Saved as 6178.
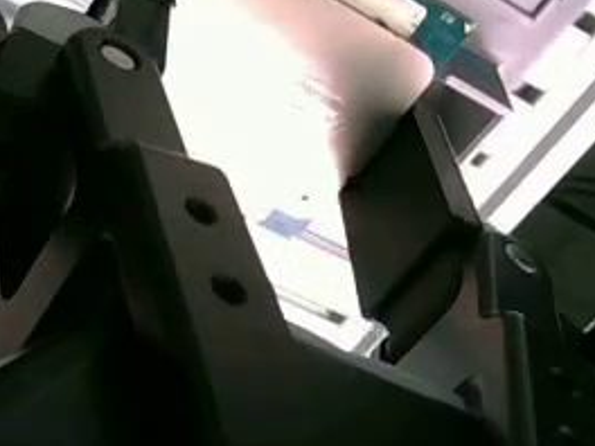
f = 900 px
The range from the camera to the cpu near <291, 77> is 5.6in.
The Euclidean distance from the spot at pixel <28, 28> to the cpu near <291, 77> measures 1.8in.
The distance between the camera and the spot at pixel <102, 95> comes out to 3.9in.
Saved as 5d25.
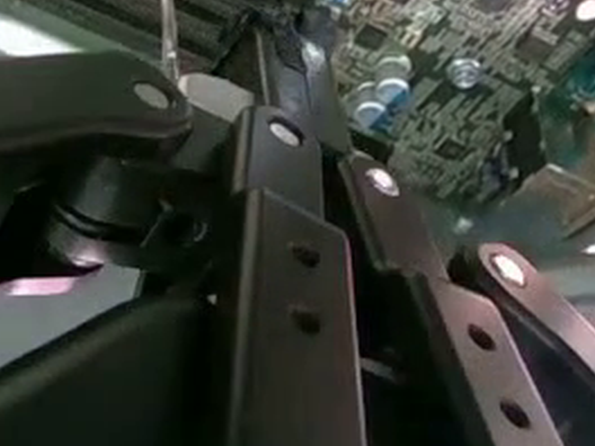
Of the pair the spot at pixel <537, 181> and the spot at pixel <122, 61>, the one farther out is the spot at pixel <537, 181>.
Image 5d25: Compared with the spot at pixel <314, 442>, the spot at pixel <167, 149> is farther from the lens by 1.5in.
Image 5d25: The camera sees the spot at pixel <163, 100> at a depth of 4.4in.
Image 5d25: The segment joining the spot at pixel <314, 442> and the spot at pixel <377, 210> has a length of 2.1in.
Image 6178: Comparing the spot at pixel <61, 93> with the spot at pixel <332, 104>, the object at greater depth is the spot at pixel <332, 104>.
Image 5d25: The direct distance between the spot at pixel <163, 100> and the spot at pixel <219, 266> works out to 1.1in.
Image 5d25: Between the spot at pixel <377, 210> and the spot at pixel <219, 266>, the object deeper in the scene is the spot at pixel <377, 210>.
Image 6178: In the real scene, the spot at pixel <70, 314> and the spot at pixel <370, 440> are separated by 1.3in, point to point.
